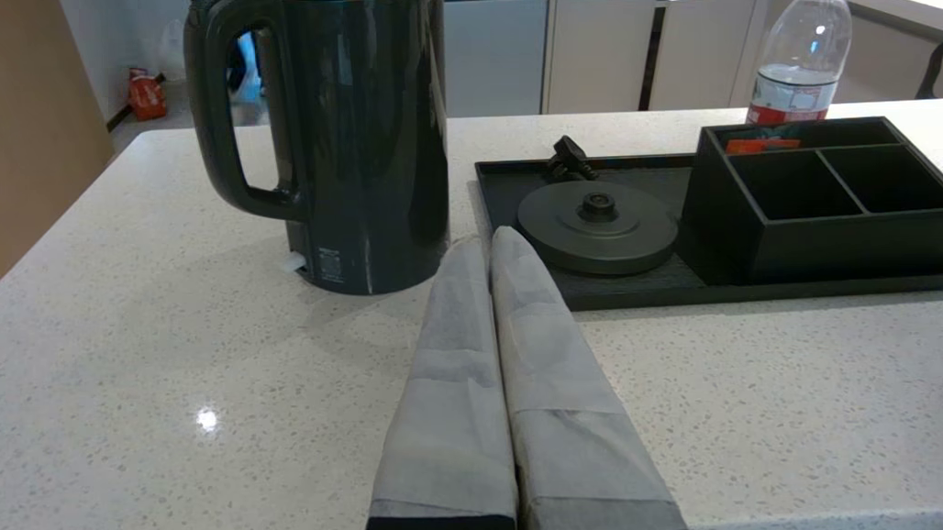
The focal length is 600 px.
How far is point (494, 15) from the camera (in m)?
1.76
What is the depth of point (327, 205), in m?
0.43
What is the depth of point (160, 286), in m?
0.49
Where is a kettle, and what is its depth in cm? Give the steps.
Position in the image: (357, 124)
Edges: (196, 131), (445, 124)
Apparent size = √((445 − 196)² + (131 − 124)²) = 249 px
True size ≈ 17.4 cm
Depth = focal length × true size ÷ apparent size = 600 × 17.4 ÷ 249 = 41.9 cm
